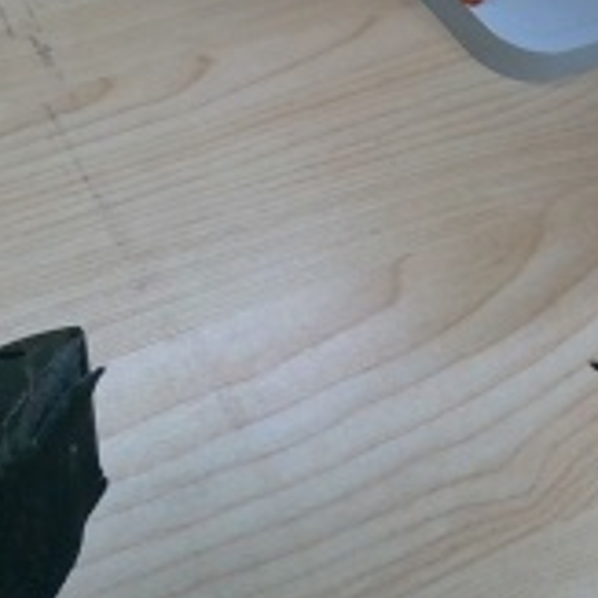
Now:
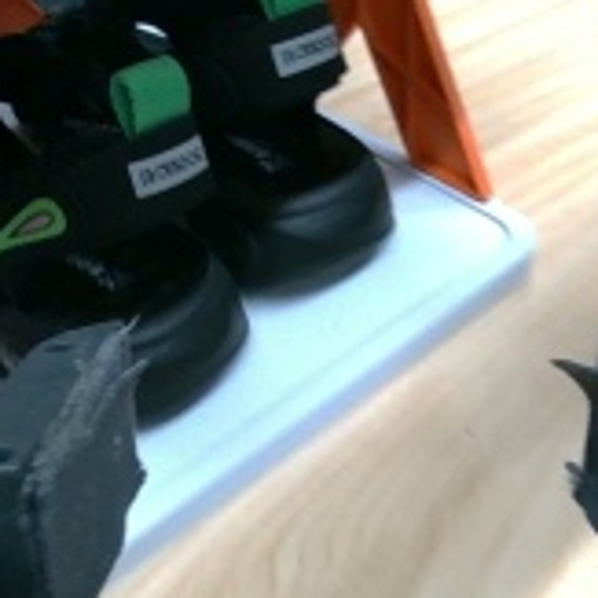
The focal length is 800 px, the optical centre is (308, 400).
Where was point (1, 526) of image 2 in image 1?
on the gripper
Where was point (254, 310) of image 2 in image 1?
out of view
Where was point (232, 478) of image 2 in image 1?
out of view
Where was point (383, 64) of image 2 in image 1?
out of view
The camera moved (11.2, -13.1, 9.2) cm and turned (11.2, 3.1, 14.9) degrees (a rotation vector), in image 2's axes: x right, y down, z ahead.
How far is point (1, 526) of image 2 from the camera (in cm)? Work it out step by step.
Same point in image 1: it moves with the camera, so can't triangulate
Estimated depth ≈ 7.5 cm
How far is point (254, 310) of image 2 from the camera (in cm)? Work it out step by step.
Same point in image 1: out of view, so can't triangulate
Estimated depth ≈ 27.3 cm
